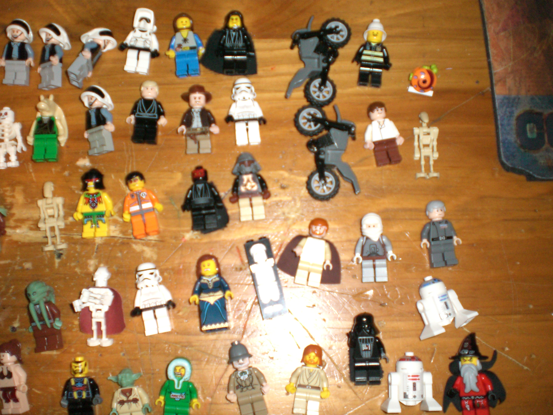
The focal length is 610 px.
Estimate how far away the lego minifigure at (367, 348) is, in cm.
36.2
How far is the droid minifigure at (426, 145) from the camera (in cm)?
39.4
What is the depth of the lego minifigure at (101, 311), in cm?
36.6
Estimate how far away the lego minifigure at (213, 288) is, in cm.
36.6
